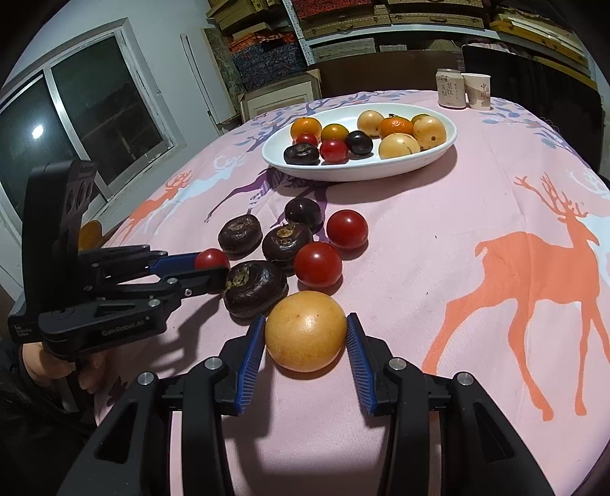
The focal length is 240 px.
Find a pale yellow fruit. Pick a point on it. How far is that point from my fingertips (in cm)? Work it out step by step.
Where the fingertips would meet: at (308, 324), depth ~ 12.9 cm
Pale yellow fruit: at (305, 327), depth ~ 10.6 cm
Forward = object depth - fingertip depth = 10.6 - 12.9 = -2.3 cm
Right of the fingertips ~ -0.1 cm
Down from the fingertips ~ -0.5 cm
Distance = sqrt(forward**2 + right**2 + down**2) = sqrt((-2.3)**2 + (-0.1)**2 + (-0.5)**2) = 2.4 cm
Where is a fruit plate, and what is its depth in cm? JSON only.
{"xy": [367, 168], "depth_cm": 18.4}
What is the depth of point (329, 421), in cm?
9.6
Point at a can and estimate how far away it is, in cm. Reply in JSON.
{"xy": [456, 90], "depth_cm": 31.5}
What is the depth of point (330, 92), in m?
1.17
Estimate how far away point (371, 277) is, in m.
0.15
